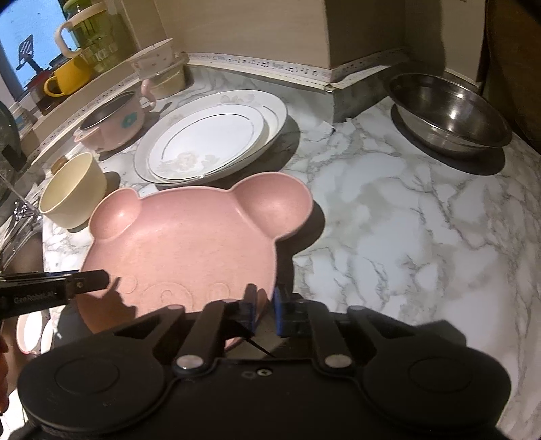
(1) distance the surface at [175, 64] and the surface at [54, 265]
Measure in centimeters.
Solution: 45 cm or so.
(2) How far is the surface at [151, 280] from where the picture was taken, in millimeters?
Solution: 194 mm from the camera.
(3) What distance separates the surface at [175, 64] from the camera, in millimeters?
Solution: About 431 mm.
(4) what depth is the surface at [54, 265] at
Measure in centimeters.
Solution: It's about 26 cm away.
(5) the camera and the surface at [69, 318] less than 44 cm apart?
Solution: Yes.
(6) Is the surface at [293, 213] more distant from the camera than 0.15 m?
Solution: Yes.
